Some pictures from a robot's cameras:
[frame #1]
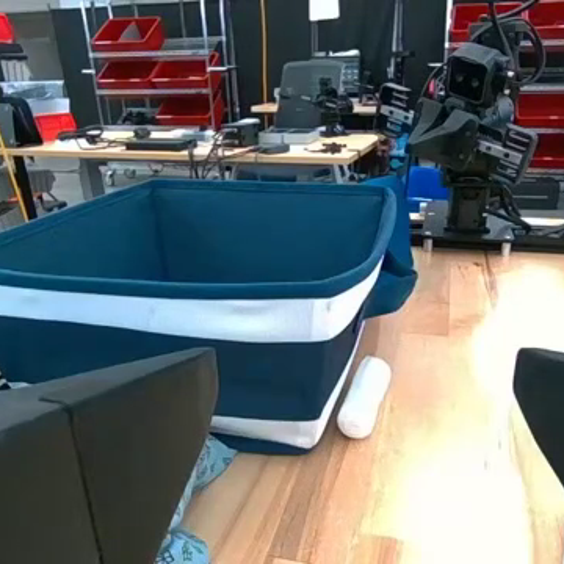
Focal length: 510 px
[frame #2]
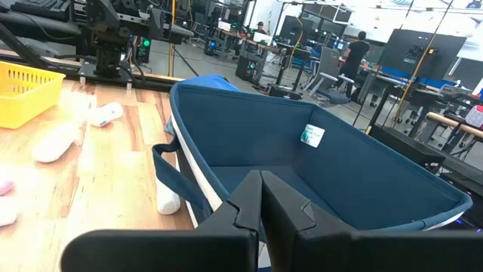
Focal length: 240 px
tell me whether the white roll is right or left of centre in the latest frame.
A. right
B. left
B
